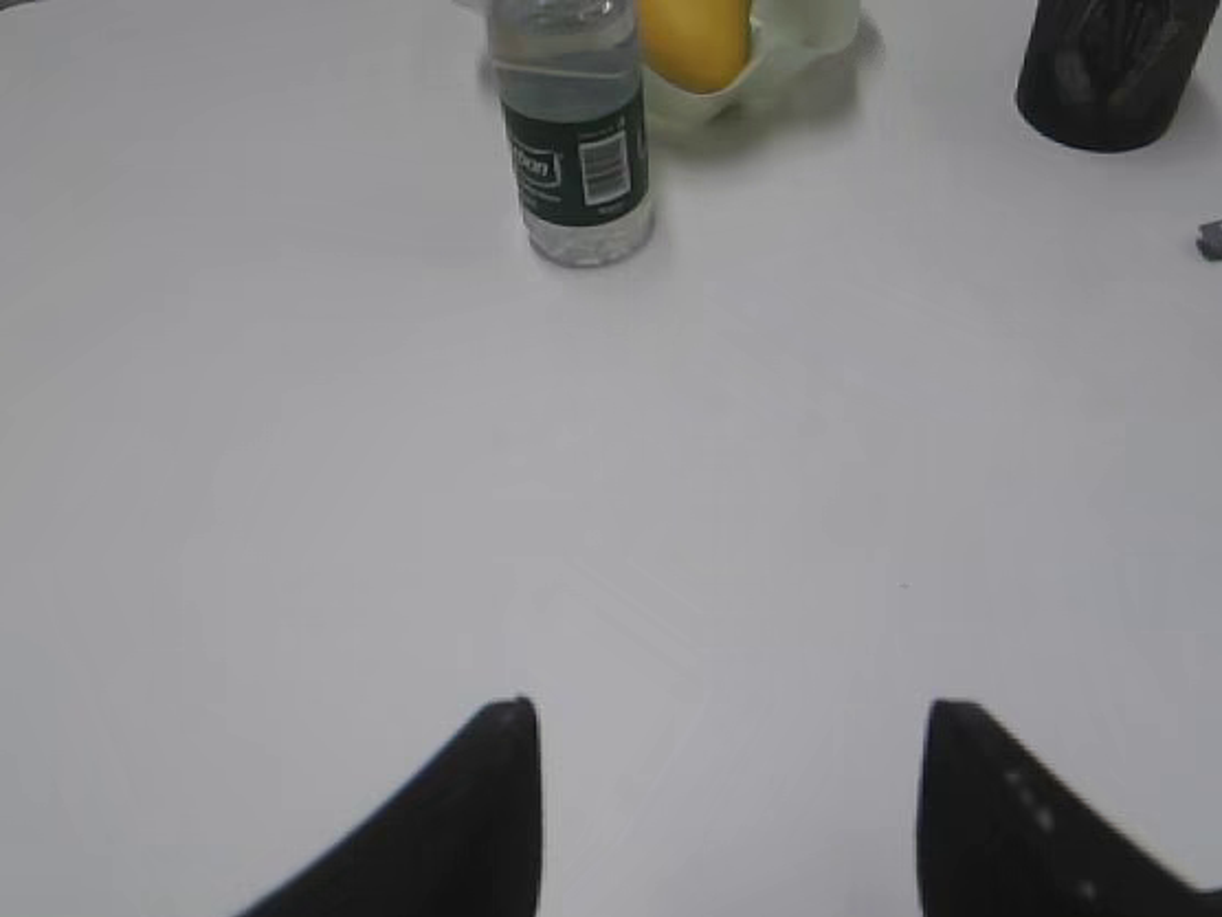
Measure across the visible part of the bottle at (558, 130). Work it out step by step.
Real size ≈ 5.2 cm
Endpoints: (509, 136), (643, 122)
Apparent size = √((643 − 509)² + (136 − 122)²) = 135 px
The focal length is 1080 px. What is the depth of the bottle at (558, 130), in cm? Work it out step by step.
Depth = focal length × real size / apparent size = 1080 × 5.2 / 135 = 41.6 cm
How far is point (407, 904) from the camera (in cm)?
7.8
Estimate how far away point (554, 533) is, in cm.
38.7
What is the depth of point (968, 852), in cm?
10.0
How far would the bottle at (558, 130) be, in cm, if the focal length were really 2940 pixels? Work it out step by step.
Depth = focal length × real size / apparent size = 2940 × 5.2 / 135 = 113.2 cm
